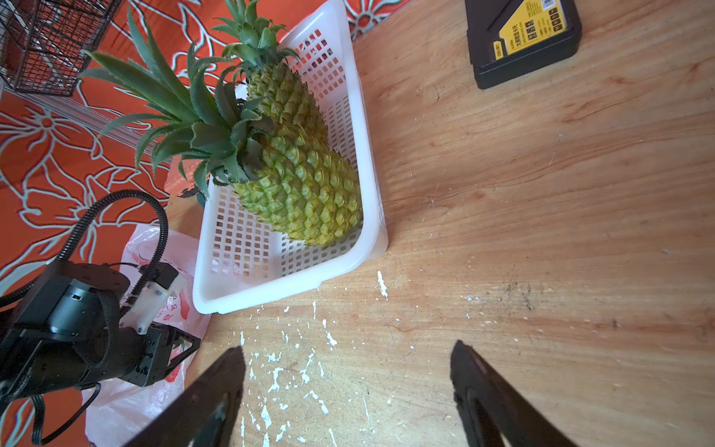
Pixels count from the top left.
For a straight-on approach to the pineapple located at <294, 182>, shift the end effector 5.3 cm left and 1.3 cm up.
The white basket located at <254, 267> is located 30.9 cm from the end effector's fingertips.
The forward offset of the pineapple located at <294, 182> from the gripper's fingertips along the approach axis is 15.6 cm.
